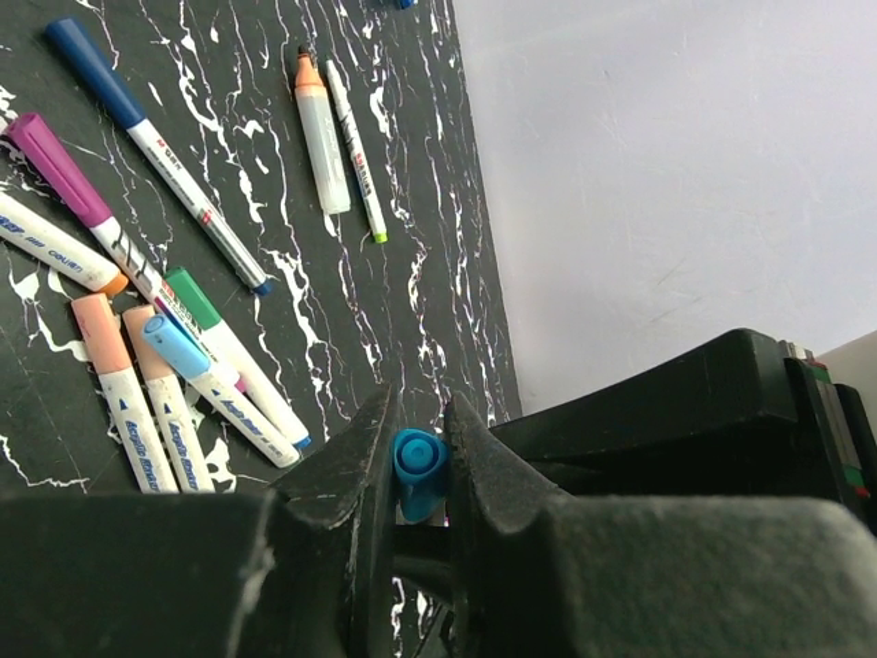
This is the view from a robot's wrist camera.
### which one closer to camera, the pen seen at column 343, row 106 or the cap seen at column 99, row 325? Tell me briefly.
The cap is the nearer one.

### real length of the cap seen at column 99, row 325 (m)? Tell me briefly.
I make the cap seen at column 99, row 325 about 0.030m.

